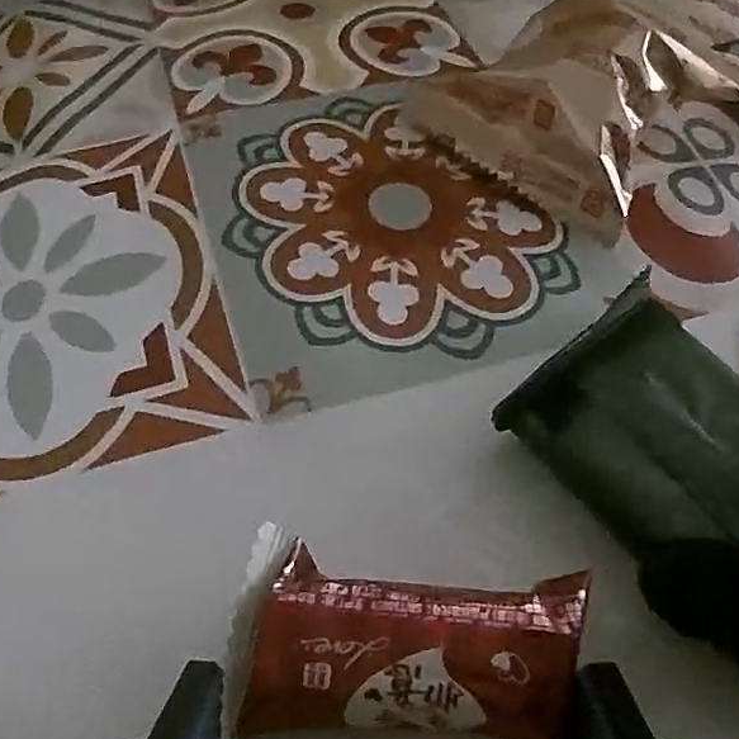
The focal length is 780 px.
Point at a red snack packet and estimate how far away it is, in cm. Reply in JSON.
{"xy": [334, 653], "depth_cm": 11.1}
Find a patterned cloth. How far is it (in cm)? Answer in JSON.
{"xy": [24, 207], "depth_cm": 17.1}
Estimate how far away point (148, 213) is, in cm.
17.1
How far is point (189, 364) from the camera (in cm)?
15.3
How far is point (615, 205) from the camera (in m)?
0.166
